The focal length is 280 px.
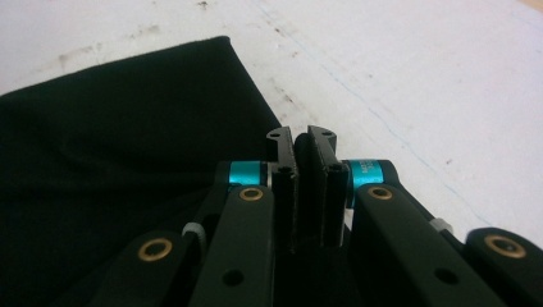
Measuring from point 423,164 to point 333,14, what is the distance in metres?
0.150

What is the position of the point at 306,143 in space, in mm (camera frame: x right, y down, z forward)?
(13, -4, 106)

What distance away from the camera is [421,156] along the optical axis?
159 mm

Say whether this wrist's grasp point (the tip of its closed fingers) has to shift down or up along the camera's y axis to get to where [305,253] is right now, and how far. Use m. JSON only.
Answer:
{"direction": "down", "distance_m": 0.029}

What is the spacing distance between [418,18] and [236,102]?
18.4 centimetres

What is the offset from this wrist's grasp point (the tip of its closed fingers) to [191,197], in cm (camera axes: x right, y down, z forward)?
(-4.3, 1.2, 0.6)

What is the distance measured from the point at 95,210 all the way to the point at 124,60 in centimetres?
9.7

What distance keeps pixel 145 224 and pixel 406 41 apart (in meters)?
0.220

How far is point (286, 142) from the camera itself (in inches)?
3.75

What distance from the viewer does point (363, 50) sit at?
0.685ft

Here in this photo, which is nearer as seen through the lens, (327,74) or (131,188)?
(131,188)

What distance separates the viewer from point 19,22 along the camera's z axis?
0.227m

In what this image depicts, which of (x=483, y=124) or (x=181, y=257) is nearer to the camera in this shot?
(x=181, y=257)

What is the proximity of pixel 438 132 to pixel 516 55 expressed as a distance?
0.357 feet

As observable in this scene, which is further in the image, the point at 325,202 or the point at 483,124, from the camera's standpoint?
the point at 483,124

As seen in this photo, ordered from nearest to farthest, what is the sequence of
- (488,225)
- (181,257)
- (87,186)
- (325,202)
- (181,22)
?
(181,257)
(325,202)
(87,186)
(488,225)
(181,22)

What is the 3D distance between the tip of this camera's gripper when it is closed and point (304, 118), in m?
0.068

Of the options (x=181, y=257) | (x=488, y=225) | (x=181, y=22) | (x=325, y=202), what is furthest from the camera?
(x=181, y=22)

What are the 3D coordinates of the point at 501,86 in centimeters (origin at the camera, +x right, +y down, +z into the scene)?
(15.8, -4.6, 19.0)

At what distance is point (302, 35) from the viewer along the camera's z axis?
21.9 cm

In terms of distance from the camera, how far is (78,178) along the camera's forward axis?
0.119 metres

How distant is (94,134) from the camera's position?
131 millimetres

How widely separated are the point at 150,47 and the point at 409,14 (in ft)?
0.701

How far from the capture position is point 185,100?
0.152 meters

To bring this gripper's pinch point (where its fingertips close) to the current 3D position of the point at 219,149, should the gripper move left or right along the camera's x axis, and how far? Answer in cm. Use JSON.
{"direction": "left", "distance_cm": 3.4}

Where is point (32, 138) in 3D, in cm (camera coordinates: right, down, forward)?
(-11.3, -0.7, 13.1)

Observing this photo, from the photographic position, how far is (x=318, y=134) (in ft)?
0.325
